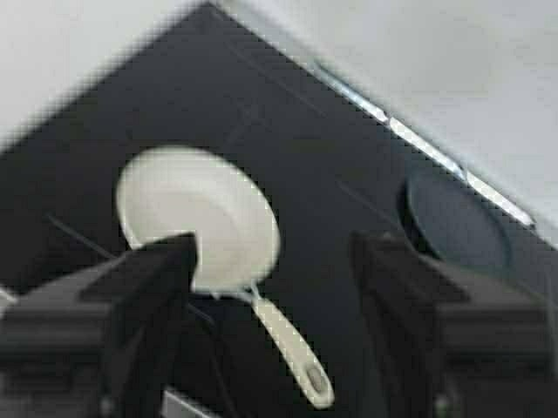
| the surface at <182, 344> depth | 49.7 cm |
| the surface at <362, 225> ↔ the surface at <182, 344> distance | 31.4 cm |
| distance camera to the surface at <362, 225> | 72.8 cm |
